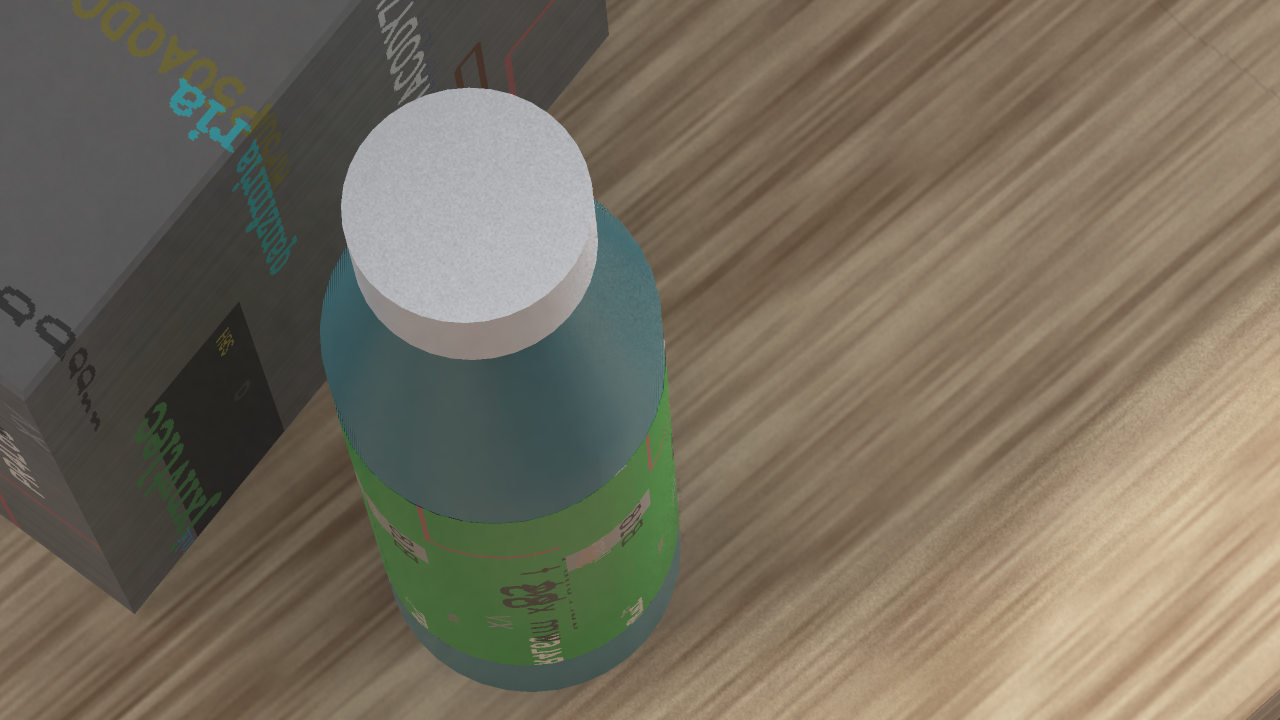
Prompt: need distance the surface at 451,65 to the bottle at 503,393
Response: 3.8 inches.

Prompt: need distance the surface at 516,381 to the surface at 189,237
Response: 2.4 inches.

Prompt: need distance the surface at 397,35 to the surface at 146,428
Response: 2.6 inches.

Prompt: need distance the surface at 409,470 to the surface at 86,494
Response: 2.6 inches.

